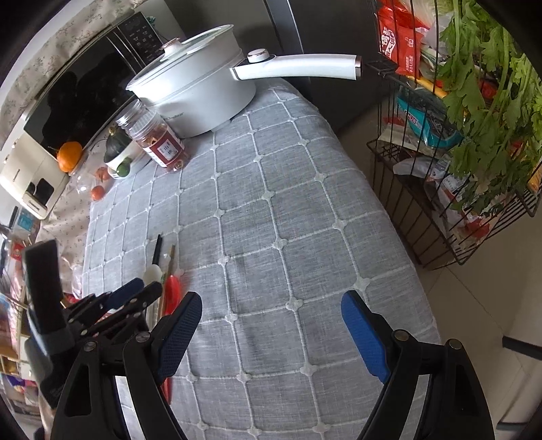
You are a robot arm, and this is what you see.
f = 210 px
1. At what distance from the camera does the surface at 361,331 appear?
Somewhere near 8.6cm.
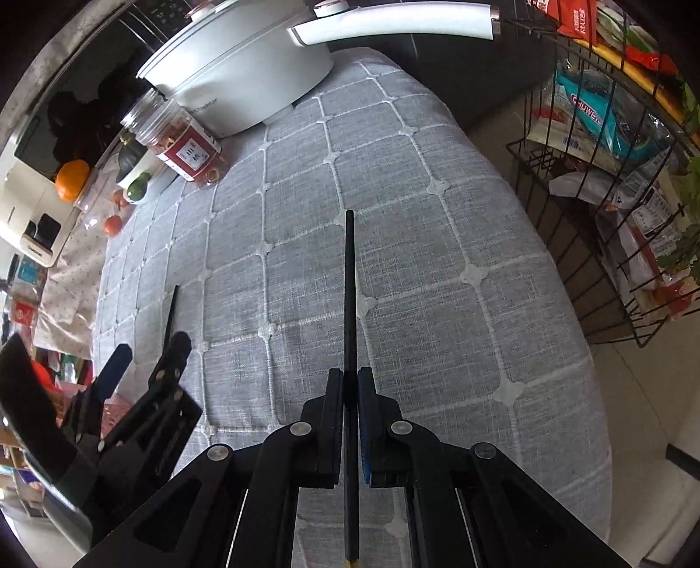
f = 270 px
2. At what distance from the camera does the surface at 197,280 appear?
Somewhere near 22.8cm.
